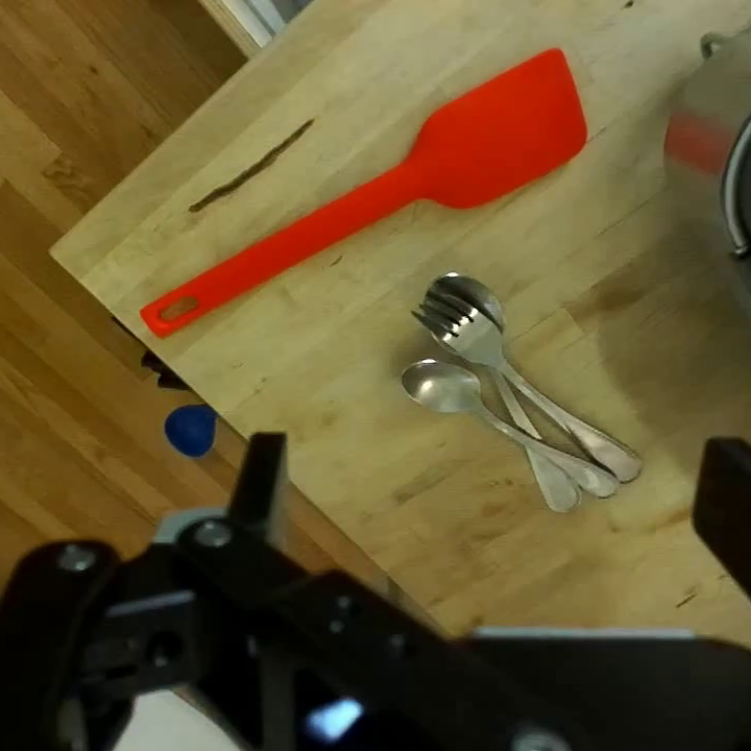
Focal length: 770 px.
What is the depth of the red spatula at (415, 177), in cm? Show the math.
Physical size ≈ 25.8 cm
Edges: (141, 315), (578, 96)
Size in pixels = √((578 - 141)² + (315 - 96)²) = 489 px
Depth = focal length × physical size / size in pixels = 770 × 25.8 / 489 = 40.6 cm
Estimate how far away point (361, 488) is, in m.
0.498
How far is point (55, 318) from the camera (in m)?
1.438
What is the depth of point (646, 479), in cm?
48.9
